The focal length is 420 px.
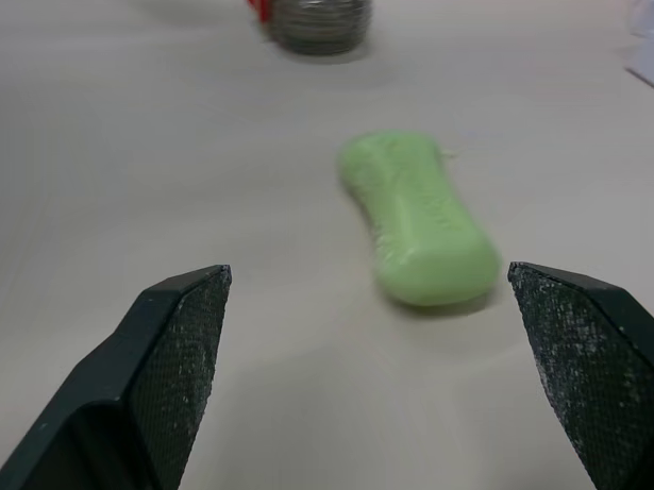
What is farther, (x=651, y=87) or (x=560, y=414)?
(x=651, y=87)

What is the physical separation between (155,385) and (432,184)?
0.14m

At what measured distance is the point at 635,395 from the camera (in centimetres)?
6.1

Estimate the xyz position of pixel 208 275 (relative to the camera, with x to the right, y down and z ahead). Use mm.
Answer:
(-25, 7, 90)

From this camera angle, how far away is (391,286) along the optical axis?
144 mm

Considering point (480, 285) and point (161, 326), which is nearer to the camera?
point (161, 326)

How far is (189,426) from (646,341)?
0.08 metres

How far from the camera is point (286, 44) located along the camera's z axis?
0.953 feet

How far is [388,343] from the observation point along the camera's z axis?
0.471 feet

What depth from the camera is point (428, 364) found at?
0.14m

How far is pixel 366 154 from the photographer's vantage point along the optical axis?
18.2cm

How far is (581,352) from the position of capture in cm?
7.4

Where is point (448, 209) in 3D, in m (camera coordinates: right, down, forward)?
(0.046, -0.013, 0.159)

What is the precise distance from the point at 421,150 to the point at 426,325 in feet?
0.26

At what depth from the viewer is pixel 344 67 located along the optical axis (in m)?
0.28

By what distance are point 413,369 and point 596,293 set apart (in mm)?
73

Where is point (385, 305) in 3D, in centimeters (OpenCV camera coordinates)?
(2.2, 2.3, 15.6)

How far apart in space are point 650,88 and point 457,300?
0.26m

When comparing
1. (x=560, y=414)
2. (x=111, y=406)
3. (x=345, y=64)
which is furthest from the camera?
(x=345, y=64)

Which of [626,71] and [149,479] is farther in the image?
[626,71]

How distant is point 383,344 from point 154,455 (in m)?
0.09

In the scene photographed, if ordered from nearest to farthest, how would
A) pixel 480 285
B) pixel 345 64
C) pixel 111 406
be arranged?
1. pixel 111 406
2. pixel 480 285
3. pixel 345 64

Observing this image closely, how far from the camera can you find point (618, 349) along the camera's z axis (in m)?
0.06
